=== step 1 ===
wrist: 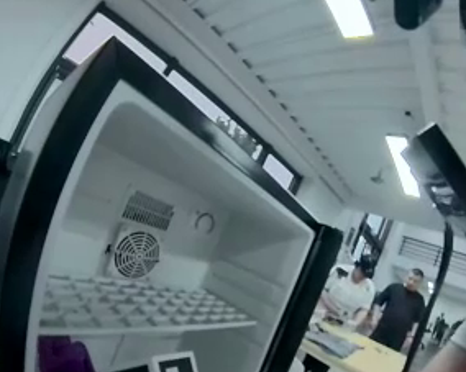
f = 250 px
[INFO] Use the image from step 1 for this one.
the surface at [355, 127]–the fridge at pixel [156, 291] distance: 275.1 cm
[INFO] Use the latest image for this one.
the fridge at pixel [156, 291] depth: 38.0 cm
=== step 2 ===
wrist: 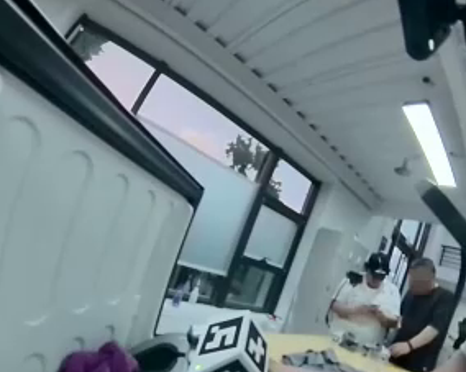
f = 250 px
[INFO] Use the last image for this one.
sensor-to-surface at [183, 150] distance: 261.6 cm
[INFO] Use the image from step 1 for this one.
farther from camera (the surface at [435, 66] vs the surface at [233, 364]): the surface at [435, 66]
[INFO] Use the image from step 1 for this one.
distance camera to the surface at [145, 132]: 21.8 cm
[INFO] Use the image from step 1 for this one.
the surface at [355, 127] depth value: 257.1 cm
